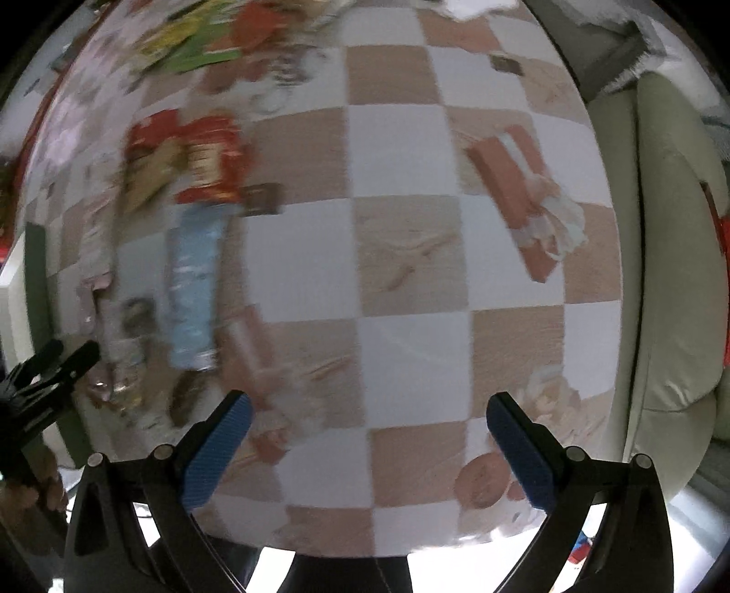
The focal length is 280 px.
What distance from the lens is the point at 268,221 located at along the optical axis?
16.7cm

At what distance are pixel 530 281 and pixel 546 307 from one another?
0.023m

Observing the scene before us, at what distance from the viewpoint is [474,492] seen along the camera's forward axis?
18.1 cm

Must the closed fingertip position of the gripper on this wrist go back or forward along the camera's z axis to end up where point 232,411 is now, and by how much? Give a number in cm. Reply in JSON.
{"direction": "back", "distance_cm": 4.4}

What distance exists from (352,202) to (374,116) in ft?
0.227

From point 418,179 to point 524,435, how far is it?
15.6 cm

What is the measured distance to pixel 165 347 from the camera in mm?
169

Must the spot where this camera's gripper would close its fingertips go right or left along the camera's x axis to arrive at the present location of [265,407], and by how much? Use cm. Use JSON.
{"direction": "left", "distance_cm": 7.1}

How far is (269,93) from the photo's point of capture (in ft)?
0.518

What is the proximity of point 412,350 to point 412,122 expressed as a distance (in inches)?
6.12

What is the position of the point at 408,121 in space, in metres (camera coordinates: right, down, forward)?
(0.028, -0.132, 0.161)

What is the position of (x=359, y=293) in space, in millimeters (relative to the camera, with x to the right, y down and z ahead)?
(-5, -11, 171)

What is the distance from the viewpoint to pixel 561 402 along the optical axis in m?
0.174

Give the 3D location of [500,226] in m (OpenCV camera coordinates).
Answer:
(0.088, -0.057, 0.167)

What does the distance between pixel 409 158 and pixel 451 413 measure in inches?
6.78

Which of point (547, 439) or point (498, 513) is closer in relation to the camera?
point (547, 439)

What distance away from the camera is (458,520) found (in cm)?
18.3

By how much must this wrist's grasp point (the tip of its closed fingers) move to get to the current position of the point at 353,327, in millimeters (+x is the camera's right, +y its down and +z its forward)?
(-10, -27, 43)

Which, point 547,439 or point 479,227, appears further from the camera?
point 479,227

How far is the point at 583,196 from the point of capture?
0.162 m

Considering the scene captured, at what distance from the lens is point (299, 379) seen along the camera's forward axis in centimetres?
17.5

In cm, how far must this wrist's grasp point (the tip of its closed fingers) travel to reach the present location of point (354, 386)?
4.8

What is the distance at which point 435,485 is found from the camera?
0.593 feet

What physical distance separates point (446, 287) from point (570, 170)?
15.0cm
